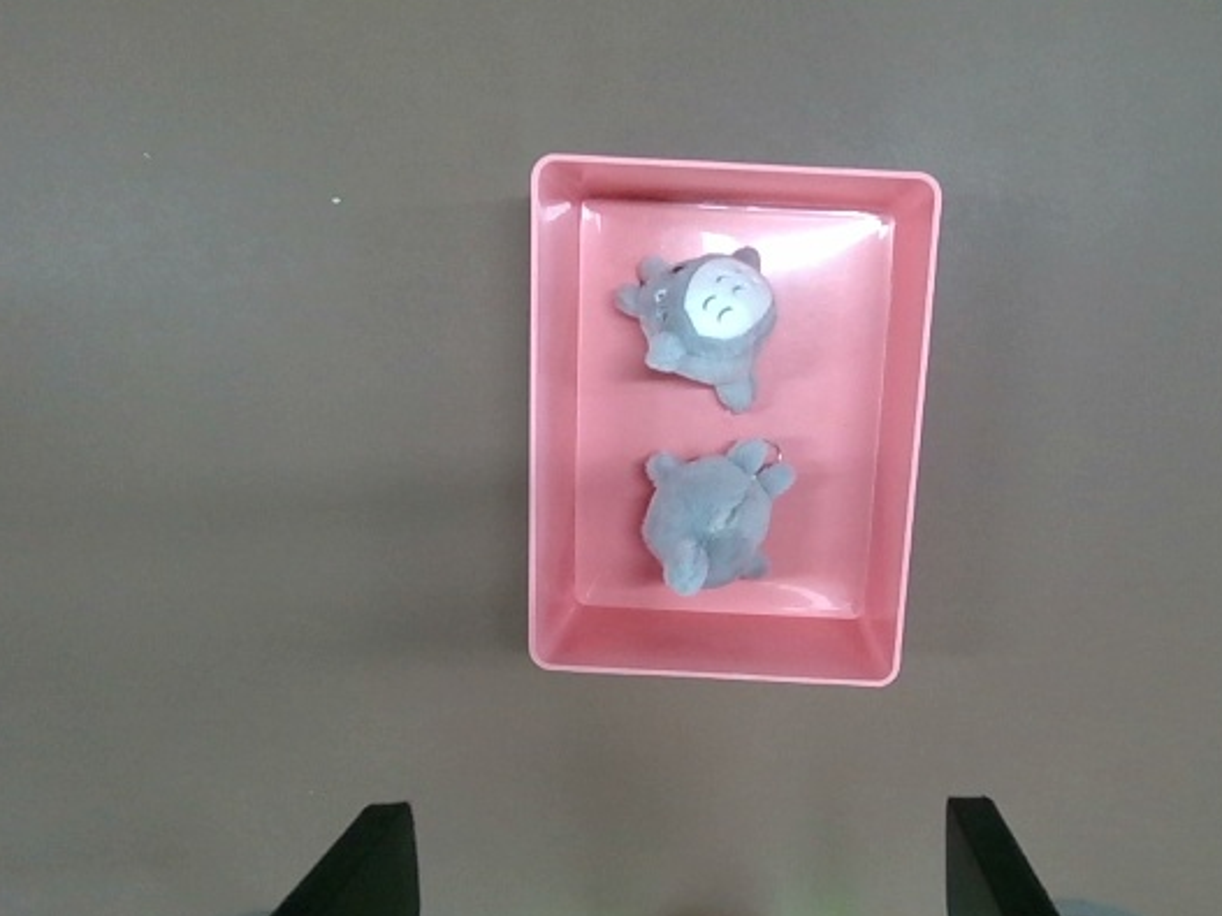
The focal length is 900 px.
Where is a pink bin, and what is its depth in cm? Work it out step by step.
Position in the image: (559, 416)
Edges: (711, 676), (737, 164)
Apparent size = sqrt((737 - 711)^2 + (676 - 164)^2) = 513 px
Real size: about 32.4 cm
Distance = focal length * real size / apparent size = 900 * 32.4 / 513 = 56.8 cm
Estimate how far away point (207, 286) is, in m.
0.636
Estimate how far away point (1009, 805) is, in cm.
70.8
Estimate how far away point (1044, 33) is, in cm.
59.6
